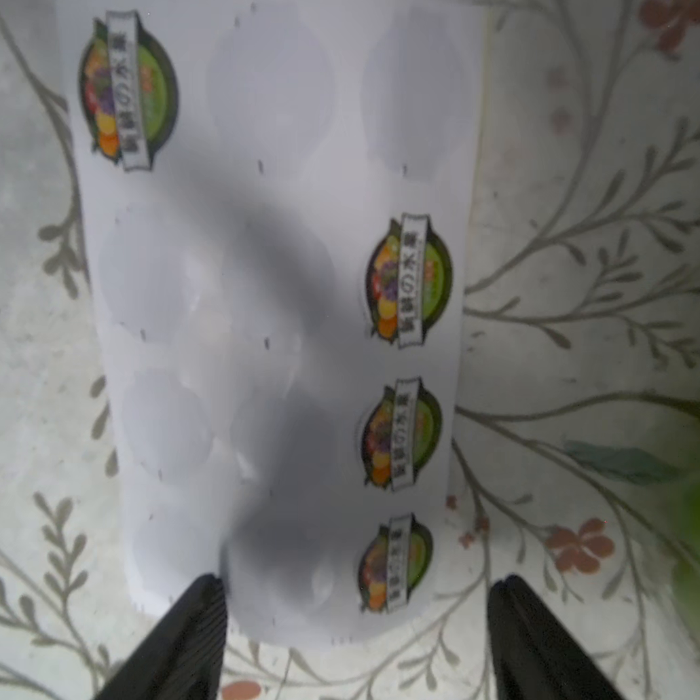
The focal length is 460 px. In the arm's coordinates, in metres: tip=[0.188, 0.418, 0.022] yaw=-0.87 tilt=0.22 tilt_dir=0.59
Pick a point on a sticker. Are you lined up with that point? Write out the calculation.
Sticker: pixel (129, 79)
Going straight down, the gripper lands at: (367, 594)
Offset right in the picture: about -0.040 m
Offset up in the picture: about 0.092 m
Picture right, in the arm's axes = (cos(yaw), sin(yaw)) = (cos(-0.87), sin(-0.87)) = (0.645, -0.764)
Picture up, in the arm's axes = (-sin(yaw), cos(yaw)) = (0.764, 0.645)
Move = offset right * picture right + offset up * picture up = -0.040 * (0.645, -0.764) + 0.092 * (0.764, 0.645) = (0.044, 0.090) m
Goal = tip + move = (0.188, 0.418) + (0.044, 0.090) = (0.232, 0.508) m
Distance to move = sqrt(0.044^2 + 0.090^2) = 0.100 m
Lined up (within 0.02 m)? 0.100 >= 0.02, so no
